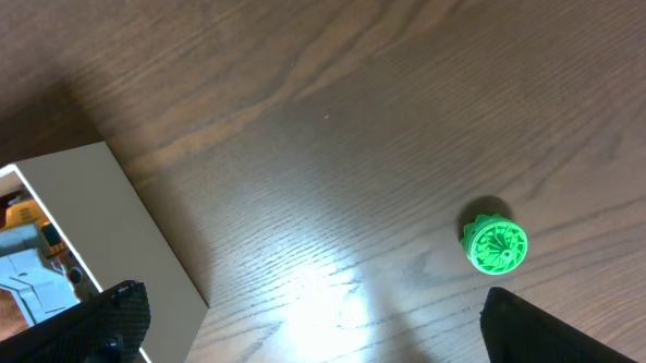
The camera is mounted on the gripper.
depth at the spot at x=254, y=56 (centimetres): 29.3
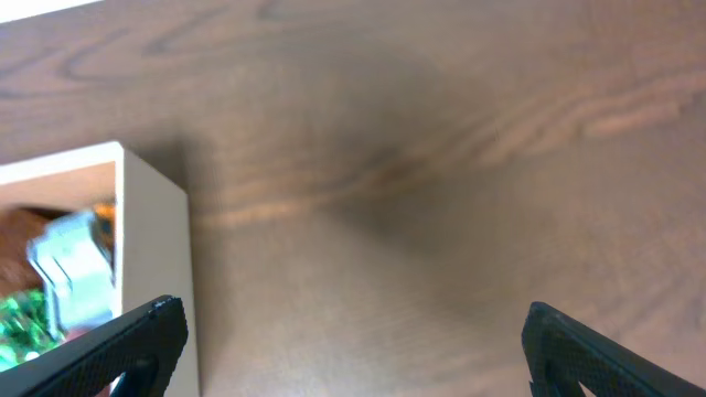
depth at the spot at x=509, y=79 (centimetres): 37.5
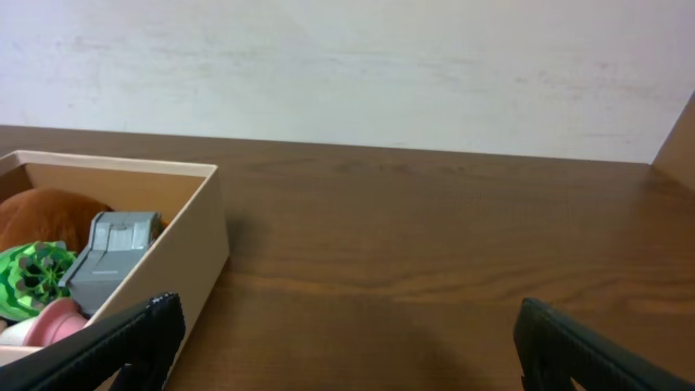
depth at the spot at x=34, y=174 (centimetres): 31.3
